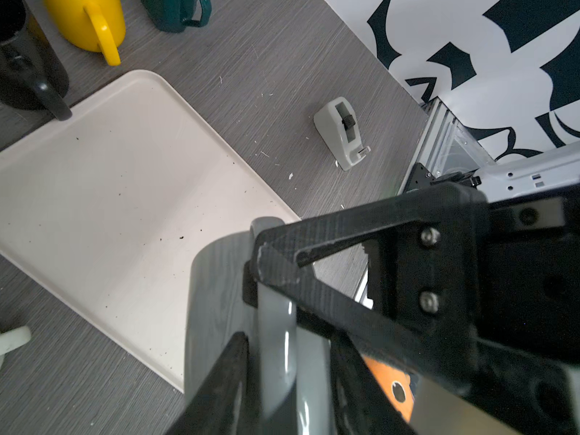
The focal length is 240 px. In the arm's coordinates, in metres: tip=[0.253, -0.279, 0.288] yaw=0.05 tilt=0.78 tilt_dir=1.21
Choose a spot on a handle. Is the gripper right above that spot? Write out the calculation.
Handle: at (275, 339)
Going straight down, the gripper lands at: (285, 348)
Offset right in the image ≈ -0.009 m
Offset up in the image ≈ 0.006 m
Image right, in the arm's axes = (cos(yaw), sin(yaw)) = (cos(0.05), sin(0.05)) = (0.999, 0.050)
Image up, in the arm's axes = (-sin(yaw), cos(yaw)) = (-0.050, 0.999)
Move = offset right * image right + offset up * image up = -0.009 * (0.999, 0.050) + 0.006 * (-0.050, 0.999) = (-0.009, 0.006) m
New position = tip + move = (0.253, -0.279) + (-0.009, 0.006) = (0.244, -0.273) m
Distance to move = sqrt((-0.009)^2 + 0.006^2) = 0.011 m
Lined up (within 0.02 m)? 0.011 < 0.02, so yes
